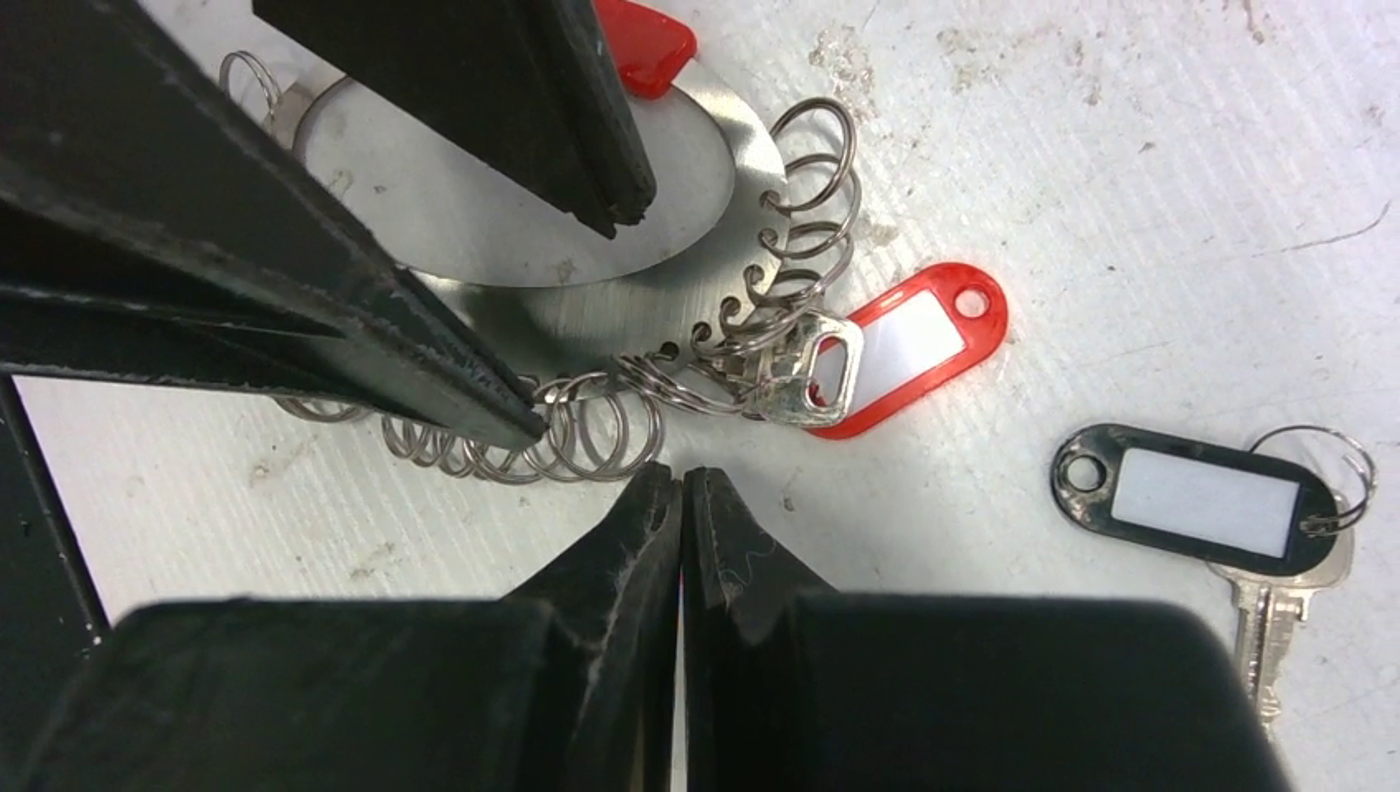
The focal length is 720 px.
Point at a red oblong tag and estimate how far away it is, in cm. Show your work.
Position in the image: (930, 322)
Edge pixels: (871, 302), (926, 393)
Span in pixels = sqrt((926 - 871)^2 + (393 - 302)^2) = 106 px
Physical span ≈ 2.2 cm
Distance = focal length * physical span / span in pixels = 720 * 2.2 / 106 = 14.9 cm
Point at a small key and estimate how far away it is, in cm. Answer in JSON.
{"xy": [1270, 601], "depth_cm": 13.5}
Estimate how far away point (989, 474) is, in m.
0.145
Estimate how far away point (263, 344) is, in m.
0.092
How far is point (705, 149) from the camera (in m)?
0.157
